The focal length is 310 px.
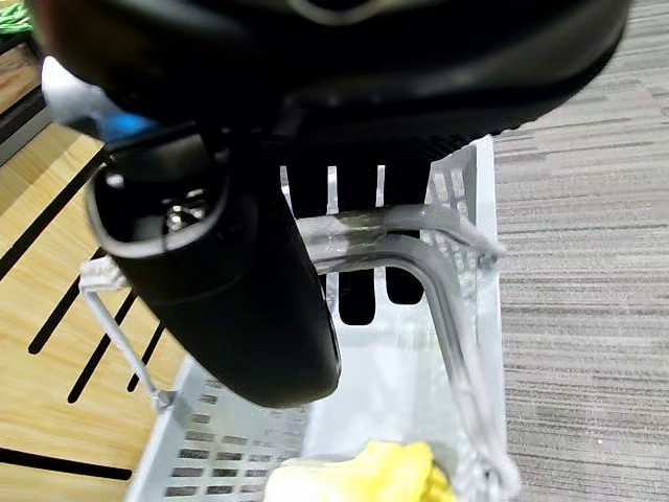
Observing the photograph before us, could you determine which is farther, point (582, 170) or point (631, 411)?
point (582, 170)

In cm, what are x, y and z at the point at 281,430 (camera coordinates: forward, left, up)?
(32.2, 5.2, -17.2)

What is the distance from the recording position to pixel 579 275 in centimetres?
63.7

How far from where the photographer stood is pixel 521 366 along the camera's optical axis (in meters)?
0.568

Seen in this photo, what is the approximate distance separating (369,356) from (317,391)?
282 millimetres

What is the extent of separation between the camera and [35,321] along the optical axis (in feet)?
1.466

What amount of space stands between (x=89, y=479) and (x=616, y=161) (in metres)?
1.273

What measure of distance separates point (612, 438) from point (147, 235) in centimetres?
67.1

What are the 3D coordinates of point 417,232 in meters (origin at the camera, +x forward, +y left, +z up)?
(0.100, -0.027, 0.009)

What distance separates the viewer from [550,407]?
51.7 centimetres

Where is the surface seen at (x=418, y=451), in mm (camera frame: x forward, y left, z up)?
(314, -85, -189)

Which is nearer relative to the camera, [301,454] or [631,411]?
[301,454]

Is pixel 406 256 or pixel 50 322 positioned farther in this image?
pixel 50 322

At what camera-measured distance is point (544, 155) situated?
0.869 m

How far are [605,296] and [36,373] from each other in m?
0.953

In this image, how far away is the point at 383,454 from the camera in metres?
0.299

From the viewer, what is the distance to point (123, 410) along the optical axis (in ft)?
1.821

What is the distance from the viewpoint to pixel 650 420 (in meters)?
0.466

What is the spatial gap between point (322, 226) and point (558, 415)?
612 millimetres

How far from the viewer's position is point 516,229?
75.2 cm

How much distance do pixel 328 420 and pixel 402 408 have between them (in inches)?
3.24

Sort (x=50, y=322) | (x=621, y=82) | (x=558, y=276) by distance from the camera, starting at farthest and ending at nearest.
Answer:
(x=621, y=82) > (x=558, y=276) > (x=50, y=322)

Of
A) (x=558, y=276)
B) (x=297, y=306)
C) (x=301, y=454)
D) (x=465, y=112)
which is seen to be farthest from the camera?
(x=558, y=276)
